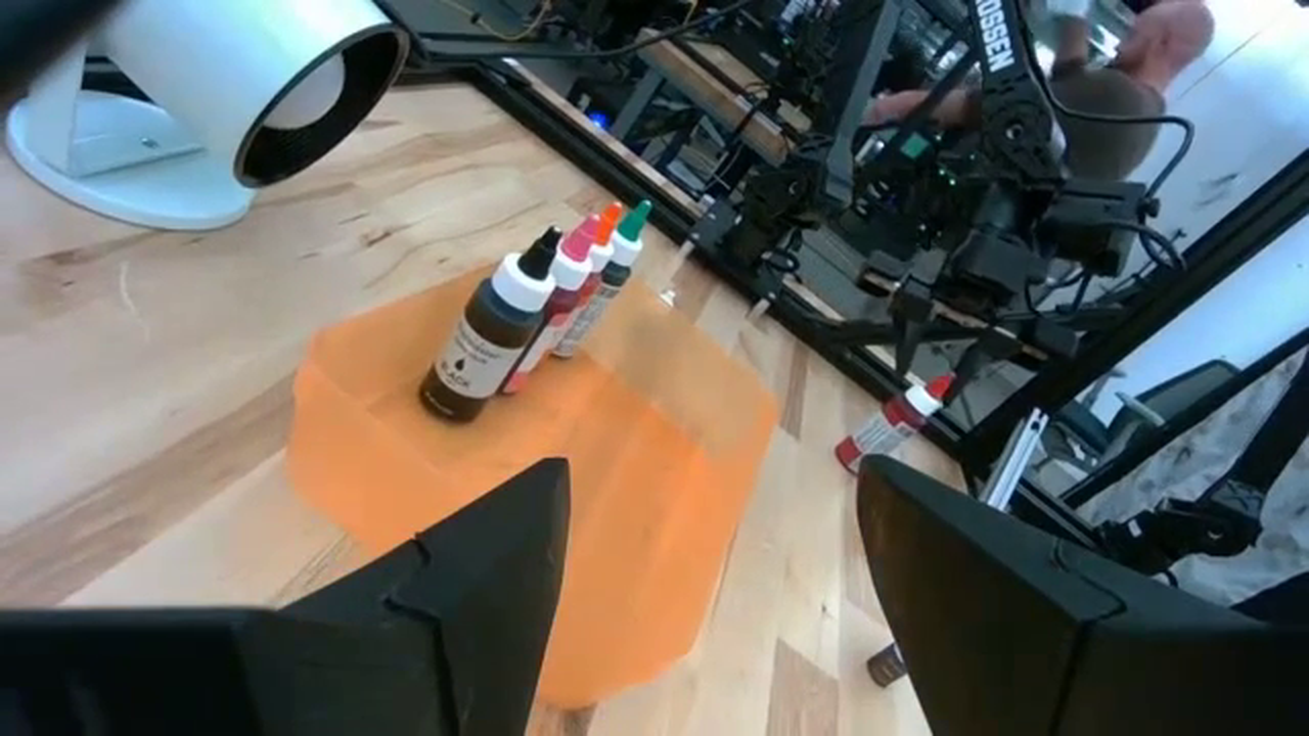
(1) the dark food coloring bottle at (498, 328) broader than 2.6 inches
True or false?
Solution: False.
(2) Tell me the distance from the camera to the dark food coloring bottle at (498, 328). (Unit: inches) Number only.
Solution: 12.8
